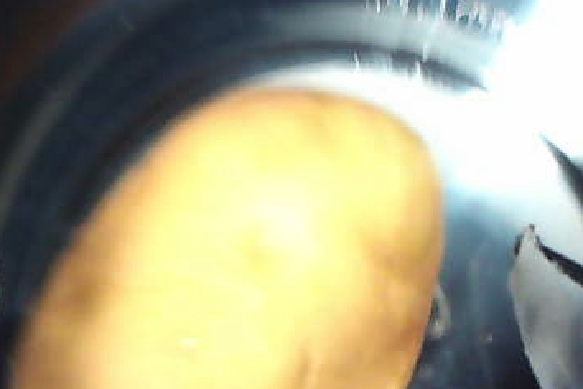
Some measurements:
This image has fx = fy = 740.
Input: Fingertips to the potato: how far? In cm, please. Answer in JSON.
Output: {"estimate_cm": 3.2}
